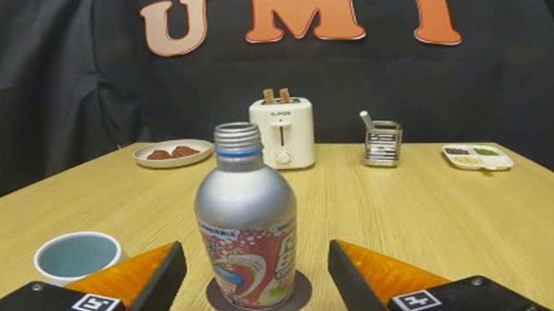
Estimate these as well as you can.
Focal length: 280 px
Prompt: Width across the silver bottle, please. Measure in cm.
Response: roughly 6.7 cm

Prompt: closest to cam between the white cup and the small metal rack?
Response: The white cup is closer.

Prompt: Which sits in front relative to the camera, the silver bottle or the divided tray?
Response: It looks like the silver bottle is nearer.

Prompt: Hey, which is nearer the camera, the wooden table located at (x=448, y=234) or the dark round coaster?
Response: The dark round coaster is the nearer one.

